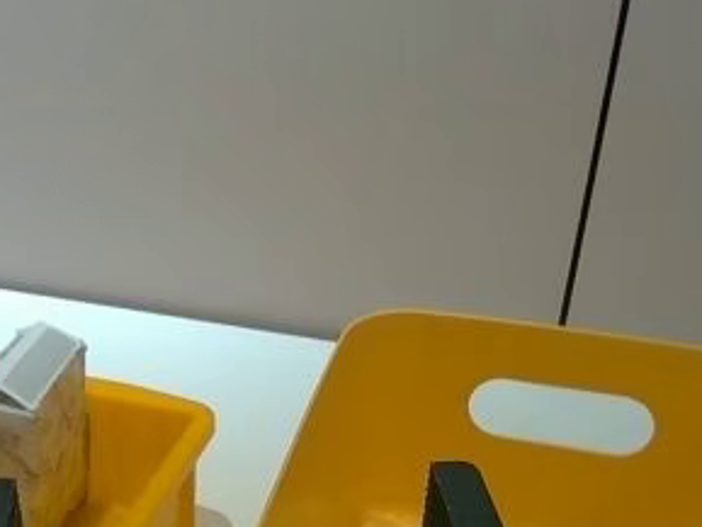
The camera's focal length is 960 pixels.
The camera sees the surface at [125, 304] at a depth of 27.3 inches.
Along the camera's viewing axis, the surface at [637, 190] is 23.7 inches out.
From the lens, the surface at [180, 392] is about 23.4 inches away.
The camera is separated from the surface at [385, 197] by 24.7 inches.
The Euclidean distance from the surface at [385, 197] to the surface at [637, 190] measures 5.8 inches.
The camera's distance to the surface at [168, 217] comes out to 25.9 inches.
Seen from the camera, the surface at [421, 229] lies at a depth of 25.0 inches.
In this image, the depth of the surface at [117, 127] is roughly 25.0 inches.
